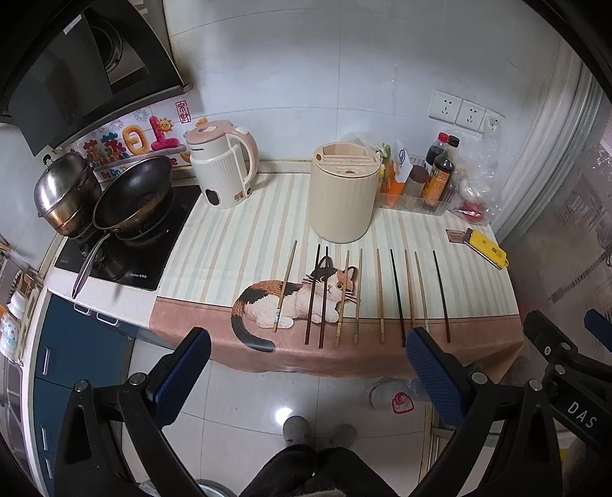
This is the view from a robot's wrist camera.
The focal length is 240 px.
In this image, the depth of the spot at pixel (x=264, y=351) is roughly 43.2 centimeters.
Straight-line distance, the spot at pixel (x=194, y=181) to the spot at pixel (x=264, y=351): 63.0 centimeters.
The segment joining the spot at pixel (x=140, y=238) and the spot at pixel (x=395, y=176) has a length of 72.6 centimeters.
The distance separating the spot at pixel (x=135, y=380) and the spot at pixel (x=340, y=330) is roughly 42.1 centimeters.
